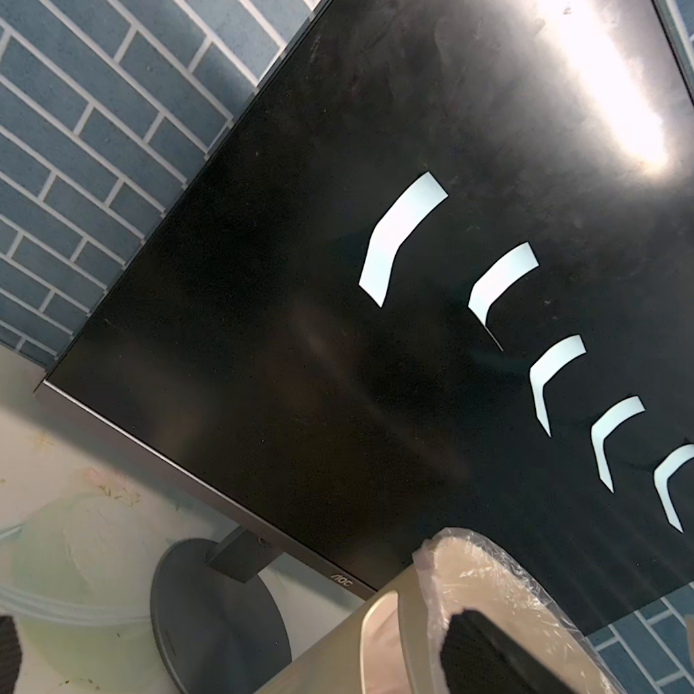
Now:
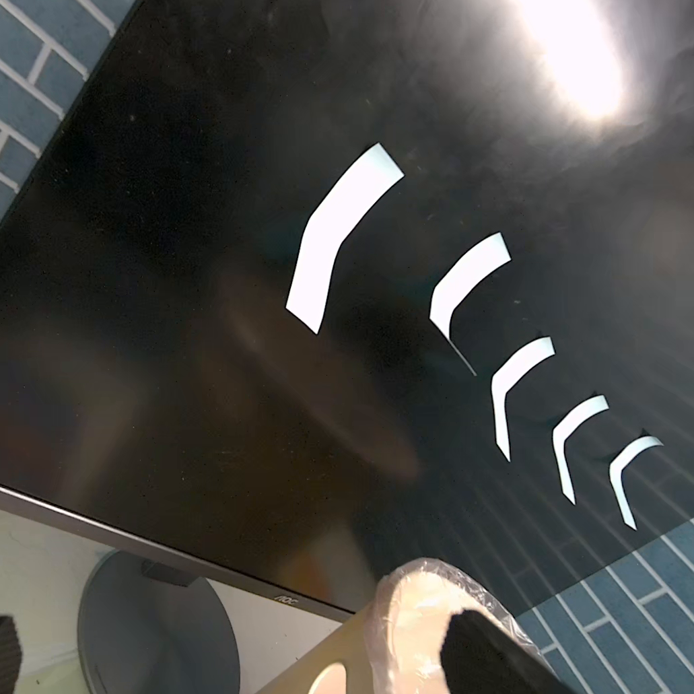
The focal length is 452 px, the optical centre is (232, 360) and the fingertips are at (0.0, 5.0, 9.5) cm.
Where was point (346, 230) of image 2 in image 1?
[402, 237]
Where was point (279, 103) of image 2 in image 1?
[355, 144]
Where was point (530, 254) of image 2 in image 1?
[556, 262]
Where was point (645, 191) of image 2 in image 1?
[652, 212]
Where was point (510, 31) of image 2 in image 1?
[528, 93]
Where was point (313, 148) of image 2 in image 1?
[379, 175]
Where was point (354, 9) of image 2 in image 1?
[411, 83]
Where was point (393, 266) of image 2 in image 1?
[439, 267]
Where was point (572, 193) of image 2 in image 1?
[587, 213]
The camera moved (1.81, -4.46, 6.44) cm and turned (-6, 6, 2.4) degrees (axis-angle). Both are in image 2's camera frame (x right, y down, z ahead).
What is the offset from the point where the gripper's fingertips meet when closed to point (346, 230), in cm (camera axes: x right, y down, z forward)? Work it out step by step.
Match in image 1: (402, 237)
Lens distortion: small
Corrected for the turn = (402, 237) rotated by (6, -6, -2.4) degrees = (349, 183)
Shift in y = 183 − 230 = -47 px
Pixels from centre = 183 − 360 = -177 px
Depth = (focal length × move down − pixels from centre × move ahead) / shift = (452 × (-4.46) − (-177) × 6.44) / (-47) = (-2015.92 − (-1139.88)) / (-47) = -876.04 / (-47) = 18.6 cm
Right of the camera ≈ 4.7 cm
Down from the camera ≈ -5.0 cm
From the fingertips = (right, down, depth) − fingertips = (4.7, -5.0, 18.6) − (0.0, 5.0, 9.5) = (4.7, -10.0, 9.1) cm
Between the fingers? no
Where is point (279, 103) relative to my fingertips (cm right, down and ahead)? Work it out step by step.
Match in image 1: (355, 144)
Lens distortion: small
Corrected for the turn = (355, 144) rotated by (6, -6, -2.4) degrees = (301, 84)
Shift in x = 301 − 279 = 22 px
Pixels from centre = 301 − 232 = 69 px
Depth = (focal length × move right − pixels from centre × move ahead) / shift = (452 × 1.81 − 69 × 6.44) / 22 = (818.12 − 444.36) / 22 = 373.76 / 22 = 17.0 cm
Right of the camera ≈ 1.8 cm
Down from the camera ≈ -9.0 cm
From the fingertips = (right, down, depth) − fingertips = (1.8, -9.0, 17.0) − (0.0, 5.0, 9.5) = (1.8, -14.0, 7.5) cm
Between the fingers? no
